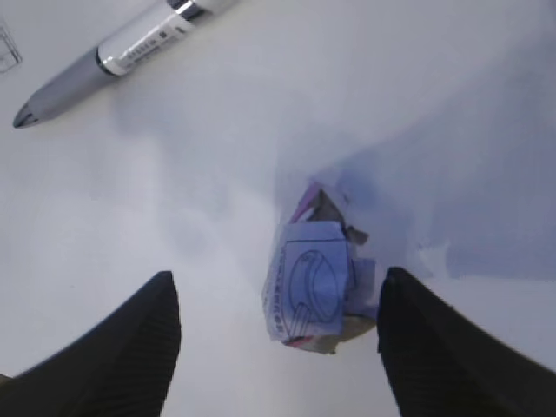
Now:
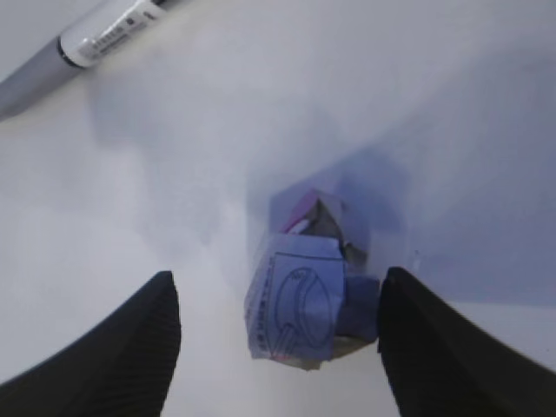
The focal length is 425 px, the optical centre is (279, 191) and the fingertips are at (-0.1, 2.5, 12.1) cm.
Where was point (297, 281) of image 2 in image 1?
[306, 263]
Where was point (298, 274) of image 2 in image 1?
[307, 257]
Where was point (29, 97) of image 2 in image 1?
[66, 102]
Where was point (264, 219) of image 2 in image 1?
[279, 208]
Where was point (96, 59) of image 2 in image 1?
[130, 68]
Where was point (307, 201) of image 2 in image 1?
[311, 192]
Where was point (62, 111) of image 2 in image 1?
[94, 115]
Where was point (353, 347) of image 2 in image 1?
[364, 329]
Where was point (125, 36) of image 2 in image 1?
[157, 47]
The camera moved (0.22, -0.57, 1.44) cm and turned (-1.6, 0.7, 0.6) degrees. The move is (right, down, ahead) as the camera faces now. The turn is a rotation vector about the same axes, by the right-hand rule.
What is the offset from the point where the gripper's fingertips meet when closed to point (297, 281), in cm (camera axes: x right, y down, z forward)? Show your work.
Match in image 1: (306, 263)
Lens distortion: small
With the camera's turn undone = (306, 263) rotated by (1.6, -0.7, -0.6) degrees = (301, 251)
Shift in y = 251 − 281 = -30 px
Pixels from centre = 251 − 191 = 60 px
Depth = (focal length × move down − pixels from centre × move ahead) / shift = (425 × (-0.57) − 60 × 1.44) / (-30) = (-242.25 − 86.4) / (-30) = -328.65 / (-30) = 11.0 cm
Right of the camera = (x − centre x) × depth / focal length = (297 − 279) × 11.0 / 425 = 0.5 cm
Down from the camera = (y − centre y) × depth / focal length = (281 − 191) × 11.0 / 425 = 2.3 cm
From the fingertips = (right, down, depth) − fingertips = (0.5, 2.3, 11.0) − (-0.1, 2.5, 12.1) = (0.6, -0.2, -1.1) cm
Between the fingers? yes
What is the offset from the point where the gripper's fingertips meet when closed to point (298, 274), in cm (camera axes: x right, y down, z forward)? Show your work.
Match in image 1: (307, 257)
Lens distortion: small
With the camera's turn undone = (307, 257) rotated by (1.6, -0.7, -0.6) degrees = (302, 245)
Shift in y = 245 − 274 = -29 px
Pixels from centre = 245 − 191 = 54 px
Depth = (focal length × move down − pixels from centre × move ahead) / shift = (425 × (-0.57) − 54 × 1.44) / (-29) = (-242.25 − 77.76) / (-29) = -320.01 / (-29) = 11.0 cm
Right of the camera = (x − centre x) × depth / focal length = (298 − 279) × 11.0 / 425 = 0.5 cm
Down from the camera = (y − centre y) × depth / focal length = (274 − 191) × 11.0 / 425 = 2.1 cm
From the fingertips = (right, down, depth) − fingertips = (0.5, 2.1, 11.0) − (-0.1, 2.5, 12.1) = (0.6, -0.4, -1.1) cm
Between the fingers? yes
